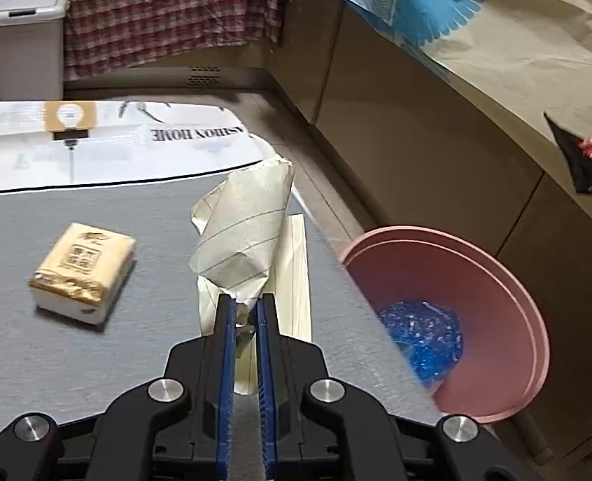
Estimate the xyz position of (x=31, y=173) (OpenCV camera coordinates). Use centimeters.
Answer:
(-25.7, -6.2, 36.1)

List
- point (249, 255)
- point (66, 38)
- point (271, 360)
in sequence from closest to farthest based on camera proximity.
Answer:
1. point (271, 360)
2. point (249, 255)
3. point (66, 38)

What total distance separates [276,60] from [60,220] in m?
1.020

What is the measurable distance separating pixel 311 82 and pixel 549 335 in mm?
801

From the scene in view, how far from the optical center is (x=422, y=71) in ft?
2.196

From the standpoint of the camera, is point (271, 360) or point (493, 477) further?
point (271, 360)

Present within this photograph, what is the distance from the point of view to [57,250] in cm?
27.1

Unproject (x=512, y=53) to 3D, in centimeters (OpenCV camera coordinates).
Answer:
(27.1, -21.7, 44.3)

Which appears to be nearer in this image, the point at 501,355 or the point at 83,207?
the point at 83,207

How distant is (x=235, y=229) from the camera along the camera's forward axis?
0.125m

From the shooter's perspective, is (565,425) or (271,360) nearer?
(271,360)

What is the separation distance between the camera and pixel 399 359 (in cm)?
29.2

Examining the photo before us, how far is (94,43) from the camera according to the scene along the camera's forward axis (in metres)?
0.994

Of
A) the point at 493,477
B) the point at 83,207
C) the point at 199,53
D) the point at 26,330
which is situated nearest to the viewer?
the point at 493,477

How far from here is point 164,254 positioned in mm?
330

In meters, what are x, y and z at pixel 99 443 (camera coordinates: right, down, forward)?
(-0.032, 0.035, 0.062)

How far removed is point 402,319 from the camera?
0.534 metres

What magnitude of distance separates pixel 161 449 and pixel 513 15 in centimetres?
57.0

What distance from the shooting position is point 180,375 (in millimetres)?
87

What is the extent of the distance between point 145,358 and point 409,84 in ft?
2.106

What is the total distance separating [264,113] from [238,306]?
1222mm

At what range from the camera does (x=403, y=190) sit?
0.773 m

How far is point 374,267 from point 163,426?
44.1 cm
